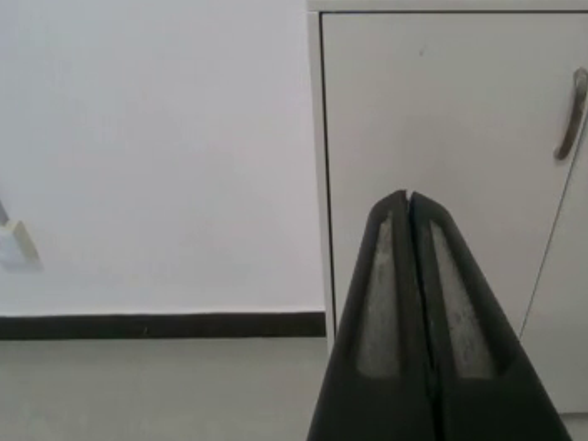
Q1. Please tell me the depth of the surface at (238, 324) as seen from the camera.
[A] 1.150 metres
[B] 2.101 metres
A1. [A]

Q2. What is the depth value of the surface at (491, 139)?
[A] 0.155 metres
[B] 0.938 metres
[C] 0.515 metres
[D] 0.283 metres
A2. [C]

Q3. What distance separates the surface at (92, 121) from the camera?
[A] 0.498 metres
[B] 0.876 metres
[C] 0.283 metres
A3. [B]

Q4. Say which is nearer to the lens: the surface at (206, 243) or the surface at (341, 112).
[A] the surface at (206, 243)
[B] the surface at (341, 112)
A4. [B]

Q5. Can you estimate how far the surface at (341, 112) is from the surface at (82, 338)?
[A] 0.460 metres
[B] 0.918 metres
A5. [B]

Q6. How far off is the surface at (92, 121) from the surface at (206, 243)?
[A] 0.278 metres
[B] 0.476 metres
A6. [A]

